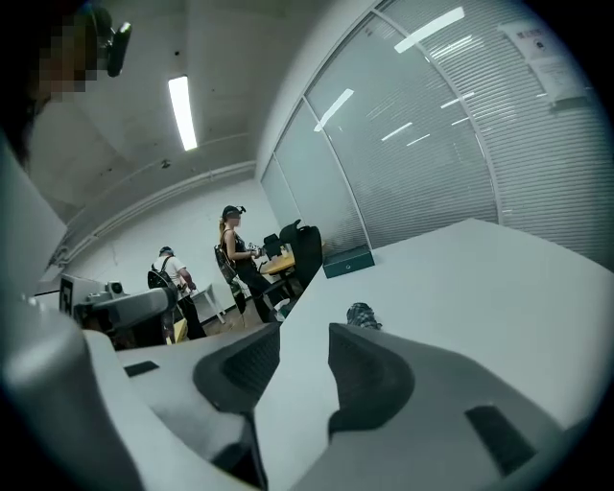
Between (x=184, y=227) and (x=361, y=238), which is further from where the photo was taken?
(x=184, y=227)

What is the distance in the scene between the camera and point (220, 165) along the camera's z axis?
8.584 ft

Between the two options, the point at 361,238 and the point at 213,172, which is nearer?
the point at 361,238

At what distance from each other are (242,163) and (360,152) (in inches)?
95.33

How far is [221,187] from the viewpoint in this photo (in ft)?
8.935

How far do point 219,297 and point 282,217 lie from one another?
6.786ft

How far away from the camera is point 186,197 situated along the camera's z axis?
2.408 meters

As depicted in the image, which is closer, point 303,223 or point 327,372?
point 327,372

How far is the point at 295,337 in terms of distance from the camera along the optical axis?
1.320 ft

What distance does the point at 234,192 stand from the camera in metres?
2.840

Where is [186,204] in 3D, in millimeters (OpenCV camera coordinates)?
(-2489, -922, 2406)

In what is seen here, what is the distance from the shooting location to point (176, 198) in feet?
7.554

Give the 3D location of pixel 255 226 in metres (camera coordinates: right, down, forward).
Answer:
(-1.116, -0.487, 2.985)

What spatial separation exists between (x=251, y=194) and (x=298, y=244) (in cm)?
247.9

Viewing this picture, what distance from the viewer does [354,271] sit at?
65.6 centimetres

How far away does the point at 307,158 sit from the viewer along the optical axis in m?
1.545

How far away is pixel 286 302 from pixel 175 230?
2862 millimetres

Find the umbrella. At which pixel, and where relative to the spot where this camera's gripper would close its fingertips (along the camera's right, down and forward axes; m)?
[363,314], offset (0.129, 0.090, 0.188)
